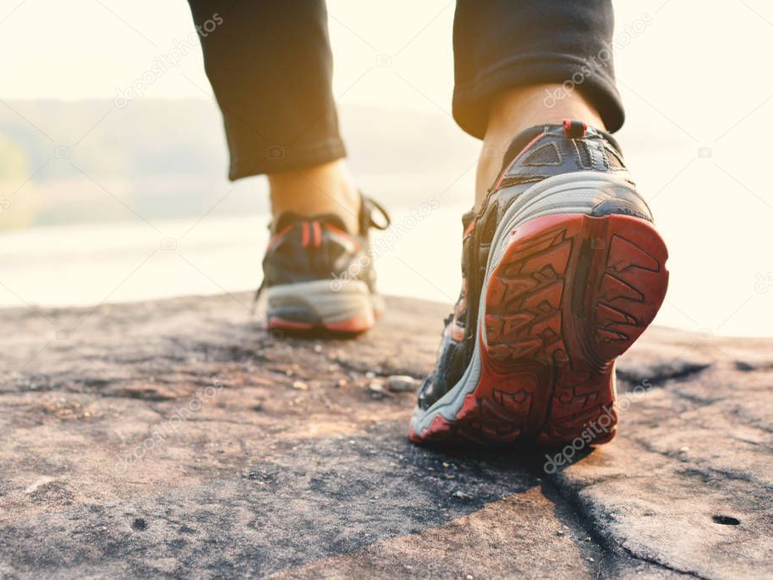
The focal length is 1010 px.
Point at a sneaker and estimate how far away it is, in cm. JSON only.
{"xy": [545, 298], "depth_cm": 59.8}
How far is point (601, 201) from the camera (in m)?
0.579
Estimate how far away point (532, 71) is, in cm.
65.8
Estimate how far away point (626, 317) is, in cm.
59.5
